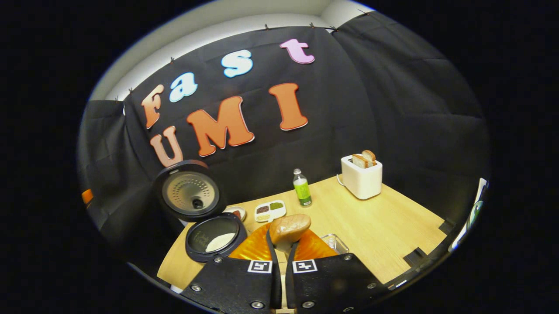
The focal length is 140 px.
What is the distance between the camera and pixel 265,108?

76.3 cm

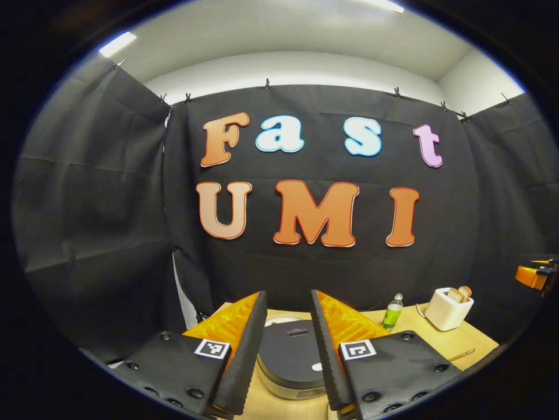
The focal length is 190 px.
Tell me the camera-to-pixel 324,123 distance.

82.8 cm

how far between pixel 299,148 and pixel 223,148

39.9 cm

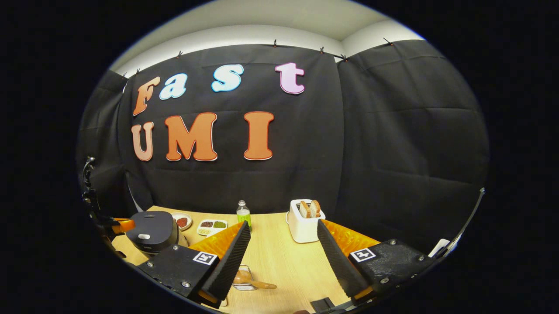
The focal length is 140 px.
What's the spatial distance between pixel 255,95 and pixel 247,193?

69.0 cm

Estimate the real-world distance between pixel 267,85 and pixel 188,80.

56.0 cm

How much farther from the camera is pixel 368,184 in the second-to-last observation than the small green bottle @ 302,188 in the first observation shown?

16.3 cm

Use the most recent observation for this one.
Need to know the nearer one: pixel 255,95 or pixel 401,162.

pixel 401,162

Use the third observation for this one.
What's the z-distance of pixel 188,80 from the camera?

64.0 cm

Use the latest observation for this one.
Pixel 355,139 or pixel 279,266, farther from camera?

pixel 355,139

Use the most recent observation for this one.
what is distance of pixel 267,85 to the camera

75.9 cm

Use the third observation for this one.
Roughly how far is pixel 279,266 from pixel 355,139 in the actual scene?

91.6 cm

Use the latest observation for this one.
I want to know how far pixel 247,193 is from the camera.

85.5 cm

